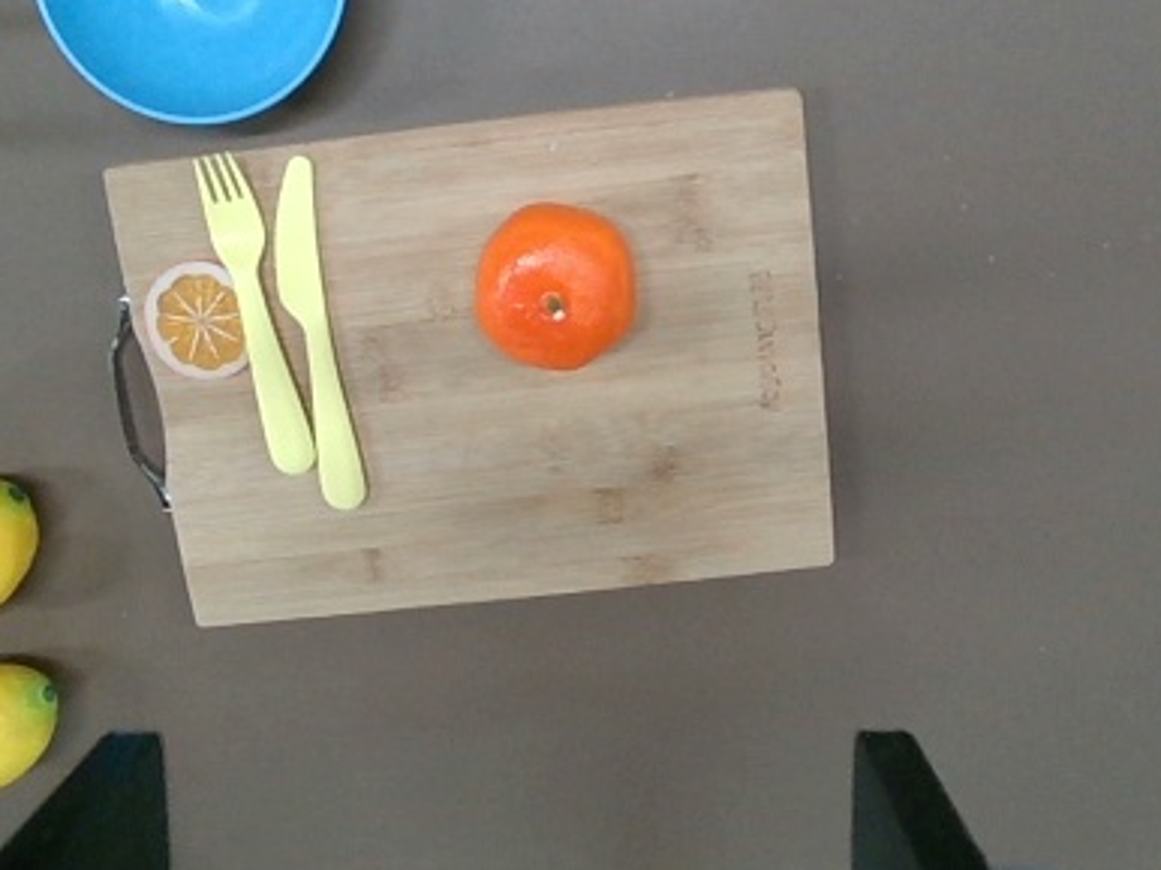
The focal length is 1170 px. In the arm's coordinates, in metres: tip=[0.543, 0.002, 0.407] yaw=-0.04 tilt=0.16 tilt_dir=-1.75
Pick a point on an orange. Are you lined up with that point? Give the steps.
Orange: at (554, 272)
Spot straight below the gripper: (580, 263)
Error right in the image ≈ -0.011 m
Error up in the image ≈ -0.003 m
Image right, in the arm's axes = (cos(yaw), sin(yaw)) = (cos(-0.04), sin(-0.04)) = (0.999, -0.040)
Image up, in the arm's axes = (-sin(yaw), cos(yaw)) = (0.040, 0.999)
Move = error right × image right + error up × image up = -0.011 × (0.999, -0.040) + (-0.003) × (0.040, 0.999) = (-0.011, -0.003) m
New position = tip + move = (0.543, 0.002) + (-0.011, -0.003) = (0.532, -0.001) m
Distance to move = √((-0.011)² + (-0.003)²) = 0.011 m
Lined up (within 0.02 m)? 0.011 < 0.02, so yes
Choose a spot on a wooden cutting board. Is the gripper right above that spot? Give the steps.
Wooden cutting board: at (660, 462)
Spot straight below the gripper: (580, 263)
Error right in the image ≈ 0.035 m
Error up in the image ≈ -0.110 m
Image right, in the arm's axes = (cos(yaw), sin(yaw)) = (cos(-0.04), sin(-0.04)) = (0.999, -0.040)
Image up, in the arm's axes = (-sin(yaw), cos(yaw)) = (0.040, 0.999)
Move = error right × image right + error up × image up = 0.035 × (0.999, -0.040) + (-0.110) × (0.040, 0.999) = (0.031, -0.111) m
New position = tip + move = (0.543, 0.002) + (0.031, -0.111) = (0.574, -0.109) m
Distance to move = √(0.031² + (-0.111)²) = 0.115 m
Lined up (within 0.02 m)? 0.115 ≥ 0.02, so no
